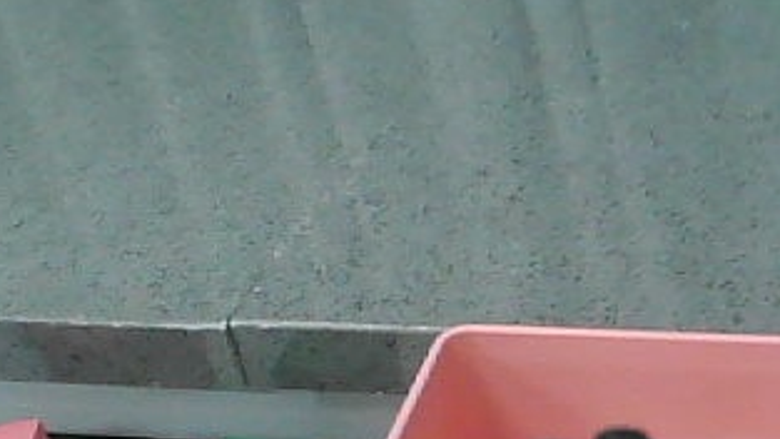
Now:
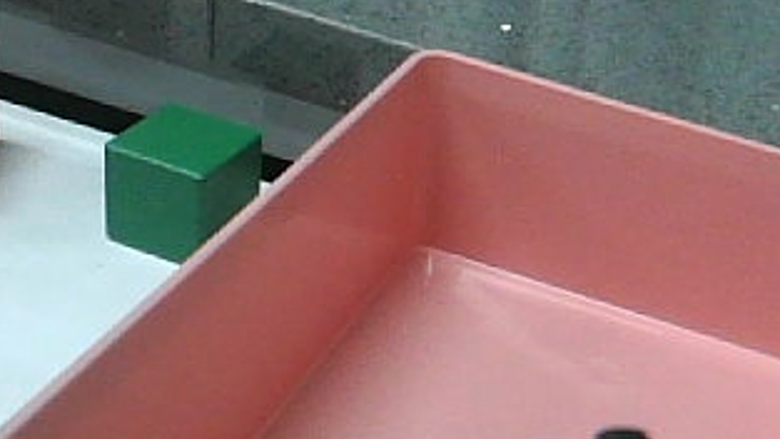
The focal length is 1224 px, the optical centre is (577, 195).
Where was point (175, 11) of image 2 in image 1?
[200, 353]
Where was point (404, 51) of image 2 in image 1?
[426, 335]
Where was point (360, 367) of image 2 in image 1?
out of view
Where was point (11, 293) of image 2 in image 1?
out of view
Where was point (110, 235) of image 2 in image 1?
out of view
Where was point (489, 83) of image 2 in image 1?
[514, 353]
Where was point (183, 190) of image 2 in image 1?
out of view
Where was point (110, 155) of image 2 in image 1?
out of view
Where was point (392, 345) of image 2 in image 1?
out of view
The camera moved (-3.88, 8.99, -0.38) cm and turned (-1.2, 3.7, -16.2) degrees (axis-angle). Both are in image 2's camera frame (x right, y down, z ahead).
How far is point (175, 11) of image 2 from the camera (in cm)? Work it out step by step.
In image 1: (200, 353)
Lens distortion: small
With the camera's turn undone = (200, 353) rotated by (1.2, -3.7, 16.2) degrees = (87, 206)
Disparity in y = 206 − 11 = 195 px
Pixels from centre = 206 − 195 = 11 px
Depth = (focal length × move down − pixels from centre × move ahead) / disparity = (1224 × 8.99 − 11 × (-0.38)) / 195 = (11003.76 − (-4.18)) / 195 = 11007.94 / 195 = 56.5 cm
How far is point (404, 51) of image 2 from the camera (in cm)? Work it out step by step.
In image 1: (426, 335)
Lens distortion: small
With the camera's turn undone = (426, 335) rotated by (1.2, -3.7, 16.2) degrees = (316, 252)
Disparity in y = 252 − 51 = 201 px
Pixels from centre = 252 − 195 = 57 px
Depth = (focal length × move down − pixels from centre × move ahead) / disparity = (1224 × 8.99 − 57 × (-0.38)) / 201 = (11003.76 − (-21.66)) / 201 = 11025.42 / 201 = 54.9 cm
